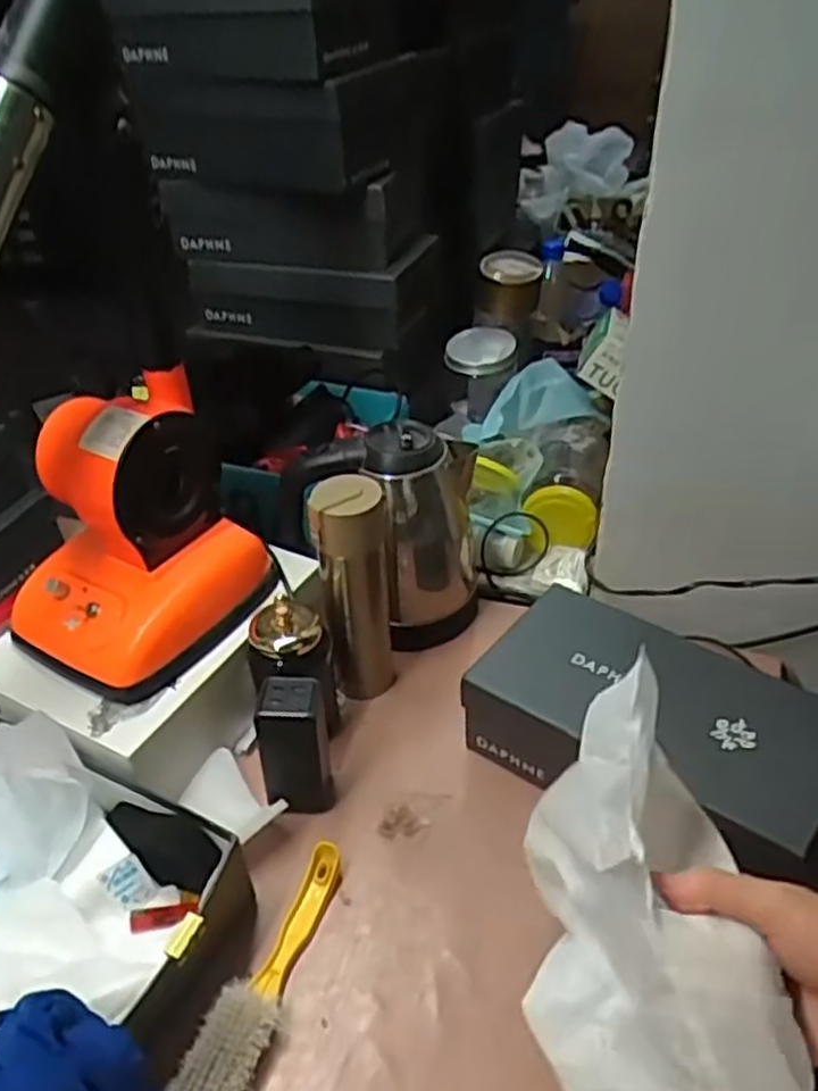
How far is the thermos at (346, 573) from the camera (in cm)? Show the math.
Opposite edges: (345, 474), (358, 700)
True size across the line of sight ≈ 22.1 cm
Size in the image = √((358 - 345)² + (700 - 474)²) = 226 px
Focal length ≈ 840 px
Distance = focal length · true size / size in the image = 840 · 22.1 / 226 = 82.1 cm
